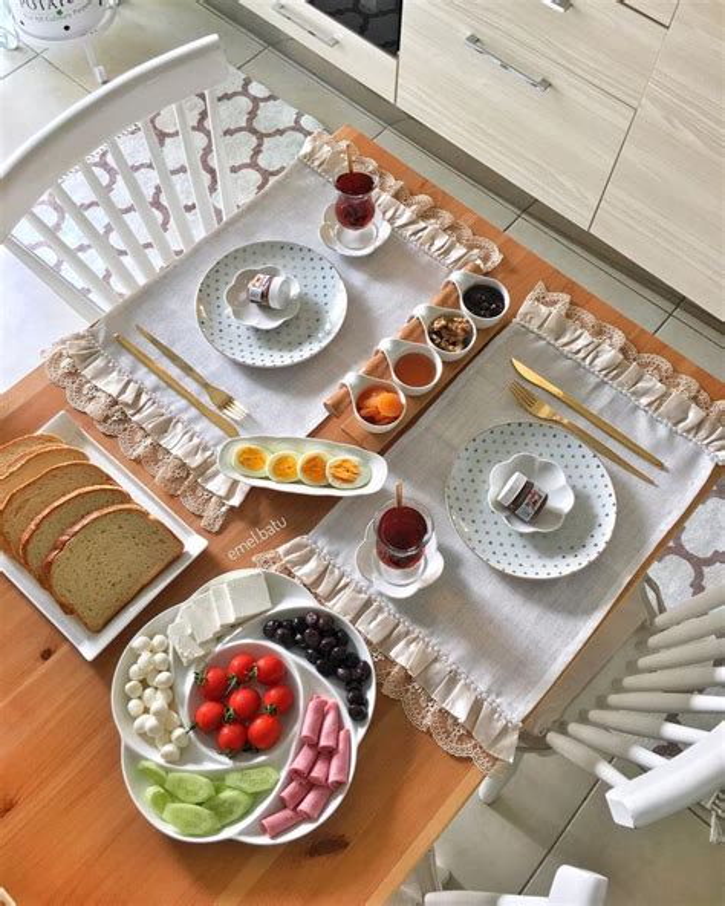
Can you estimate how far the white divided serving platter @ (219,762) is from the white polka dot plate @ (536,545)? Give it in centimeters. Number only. 42.7
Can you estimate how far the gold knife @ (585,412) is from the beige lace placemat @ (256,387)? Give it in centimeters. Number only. 39.5
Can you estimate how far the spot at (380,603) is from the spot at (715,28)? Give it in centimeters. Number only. 97.2
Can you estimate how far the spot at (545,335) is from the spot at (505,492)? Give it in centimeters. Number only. 23.1
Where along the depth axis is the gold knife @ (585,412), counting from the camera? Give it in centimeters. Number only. 168.2
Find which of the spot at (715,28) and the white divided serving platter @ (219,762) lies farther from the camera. spot at (715,28)
